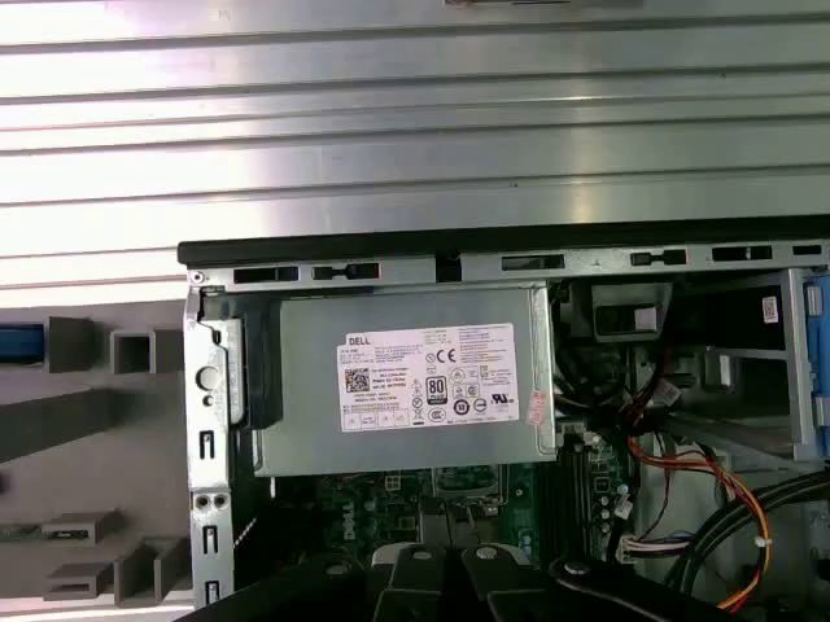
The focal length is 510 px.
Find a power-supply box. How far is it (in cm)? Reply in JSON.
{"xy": [401, 382], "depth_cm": 22.2}
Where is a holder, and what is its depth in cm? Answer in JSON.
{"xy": [74, 394], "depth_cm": 33.5}
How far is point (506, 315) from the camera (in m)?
0.22
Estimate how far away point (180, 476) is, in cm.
36.9
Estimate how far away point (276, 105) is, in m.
0.38
